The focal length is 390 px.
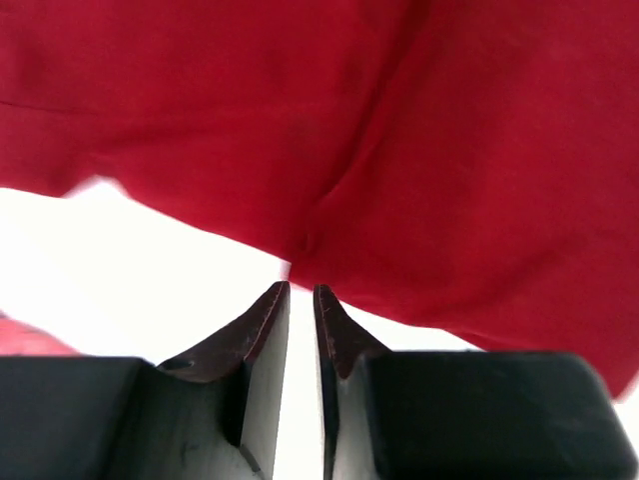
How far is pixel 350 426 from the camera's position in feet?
0.171

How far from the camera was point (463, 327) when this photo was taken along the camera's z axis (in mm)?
224

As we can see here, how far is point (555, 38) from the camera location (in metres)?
0.172

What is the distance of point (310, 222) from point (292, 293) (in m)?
0.048

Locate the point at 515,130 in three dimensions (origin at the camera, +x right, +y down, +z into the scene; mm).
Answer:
(99, -57, 190)

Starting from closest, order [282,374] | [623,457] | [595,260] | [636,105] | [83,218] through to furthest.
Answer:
[623,457], [282,374], [636,105], [595,260], [83,218]

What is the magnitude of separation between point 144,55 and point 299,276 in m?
0.145

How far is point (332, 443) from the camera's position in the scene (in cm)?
6.3

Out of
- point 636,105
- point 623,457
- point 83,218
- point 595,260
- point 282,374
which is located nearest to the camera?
point 623,457

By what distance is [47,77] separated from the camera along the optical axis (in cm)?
21.3

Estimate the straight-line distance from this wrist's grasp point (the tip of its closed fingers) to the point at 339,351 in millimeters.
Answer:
68

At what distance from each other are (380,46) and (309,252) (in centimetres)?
11.2

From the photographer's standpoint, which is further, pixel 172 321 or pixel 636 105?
pixel 172 321

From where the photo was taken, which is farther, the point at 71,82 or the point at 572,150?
the point at 71,82

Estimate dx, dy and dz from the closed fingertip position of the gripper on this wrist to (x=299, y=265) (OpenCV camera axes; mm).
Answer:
(-4, -6, 80)

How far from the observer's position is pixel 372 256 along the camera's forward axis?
0.707 ft

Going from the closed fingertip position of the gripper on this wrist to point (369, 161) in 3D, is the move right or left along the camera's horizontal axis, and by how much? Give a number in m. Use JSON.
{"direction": "right", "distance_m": 0.034}

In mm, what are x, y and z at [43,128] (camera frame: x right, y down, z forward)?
(-157, -68, 222)

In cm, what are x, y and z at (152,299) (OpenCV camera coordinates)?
(-10.8, 3.5, 25.8)

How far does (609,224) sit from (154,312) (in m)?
0.272

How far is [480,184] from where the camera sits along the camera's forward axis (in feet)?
0.659

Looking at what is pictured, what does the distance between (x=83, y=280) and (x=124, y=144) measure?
10.4cm

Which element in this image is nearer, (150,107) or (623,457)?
(623,457)

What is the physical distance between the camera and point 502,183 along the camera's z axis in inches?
7.86

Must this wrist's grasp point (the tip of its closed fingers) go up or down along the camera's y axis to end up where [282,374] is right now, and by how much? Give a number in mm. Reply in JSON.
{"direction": "down", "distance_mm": 26}

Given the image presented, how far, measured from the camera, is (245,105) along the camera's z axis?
203mm
